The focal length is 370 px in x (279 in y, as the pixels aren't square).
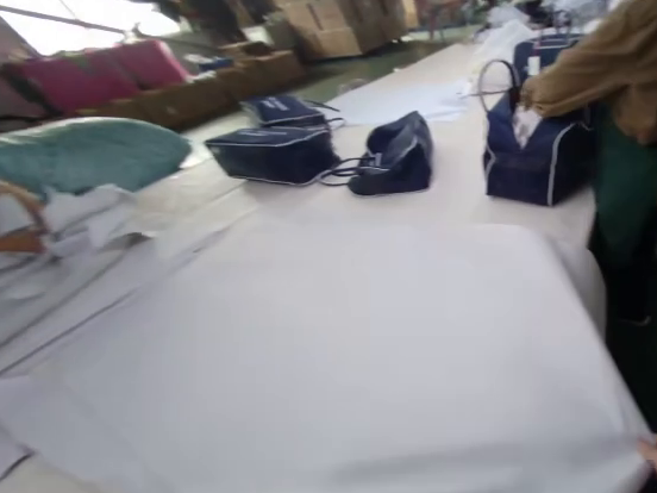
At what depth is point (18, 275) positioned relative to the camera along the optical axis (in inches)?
53.43

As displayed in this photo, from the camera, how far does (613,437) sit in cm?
41.4

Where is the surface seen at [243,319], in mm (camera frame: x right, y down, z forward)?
(-174, 214, 947)

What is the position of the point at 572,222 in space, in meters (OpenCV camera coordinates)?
(0.589, -0.079, 0.782)

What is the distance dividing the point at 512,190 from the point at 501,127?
0.695 feet

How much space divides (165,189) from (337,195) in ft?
2.634

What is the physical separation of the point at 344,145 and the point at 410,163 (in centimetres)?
74.7

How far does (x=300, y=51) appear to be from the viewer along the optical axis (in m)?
6.679

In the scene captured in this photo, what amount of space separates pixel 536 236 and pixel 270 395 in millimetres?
675

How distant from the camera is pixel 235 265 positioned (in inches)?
44.45

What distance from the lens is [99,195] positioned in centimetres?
151.0

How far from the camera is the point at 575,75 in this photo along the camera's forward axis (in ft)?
1.992

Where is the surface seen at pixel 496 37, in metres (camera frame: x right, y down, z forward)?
(0.814, -1.394, 1.656)

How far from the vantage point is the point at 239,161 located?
1.556 m

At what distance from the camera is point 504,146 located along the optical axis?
2.726 feet

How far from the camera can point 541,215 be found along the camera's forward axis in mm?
808

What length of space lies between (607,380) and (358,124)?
1769 mm
